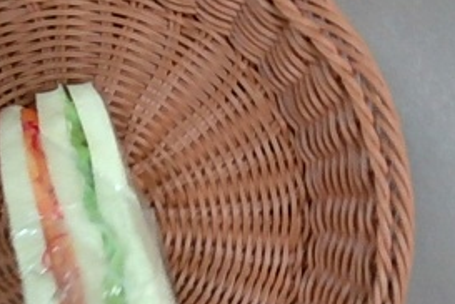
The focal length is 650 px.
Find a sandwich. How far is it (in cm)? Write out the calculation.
Position in the image: (90, 271)
Opposite edges: (22, 281), (160, 254)
Size in pixels = sqrt((160 - 22)**2 + (281 - 254)**2) = 141 px
True size ~ 5.3 cm
Depth = focal length * true size / size in pixels = 650 * 5.3 / 141 = 24.4 cm
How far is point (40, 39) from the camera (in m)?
0.295
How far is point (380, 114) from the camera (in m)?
0.259
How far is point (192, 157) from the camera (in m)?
0.303
